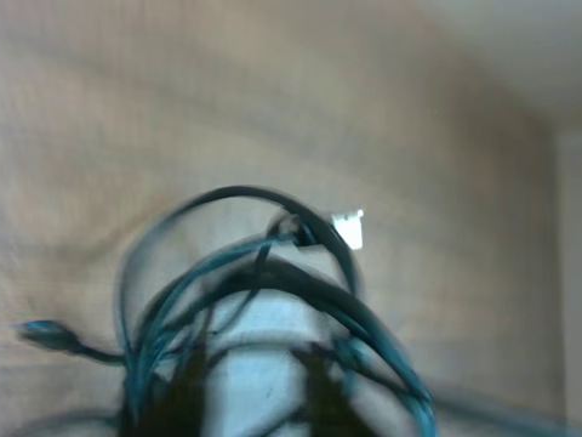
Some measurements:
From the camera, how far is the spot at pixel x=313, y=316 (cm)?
29.7 centimeters
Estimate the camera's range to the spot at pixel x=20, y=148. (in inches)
7.2 inches
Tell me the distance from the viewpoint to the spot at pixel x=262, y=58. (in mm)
296 millimeters
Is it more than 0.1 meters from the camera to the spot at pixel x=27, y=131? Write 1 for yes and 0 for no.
1
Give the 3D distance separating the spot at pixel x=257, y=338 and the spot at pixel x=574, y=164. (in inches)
32.2 inches
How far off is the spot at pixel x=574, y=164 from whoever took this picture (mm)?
811 millimeters
